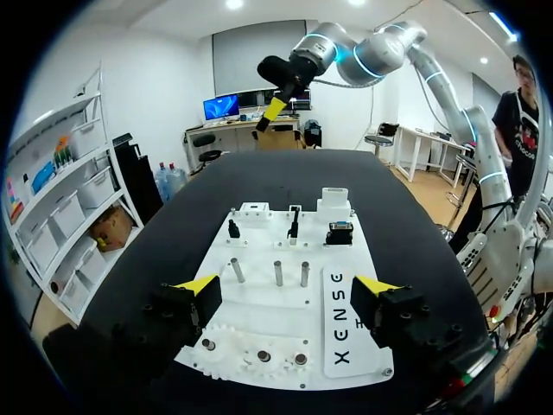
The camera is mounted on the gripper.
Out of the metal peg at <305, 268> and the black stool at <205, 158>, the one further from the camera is the black stool.
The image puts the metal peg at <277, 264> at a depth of 0.201 m.
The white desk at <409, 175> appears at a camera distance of 2.103 m.
